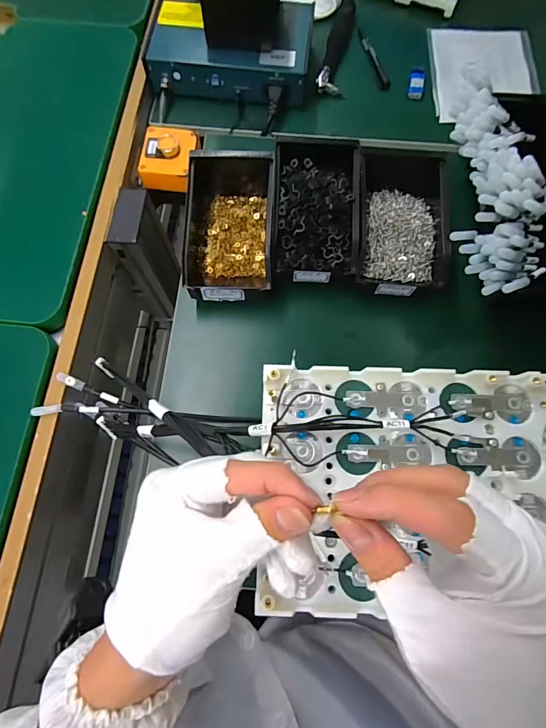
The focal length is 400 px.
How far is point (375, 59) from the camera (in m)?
0.636
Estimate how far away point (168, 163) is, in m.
0.521
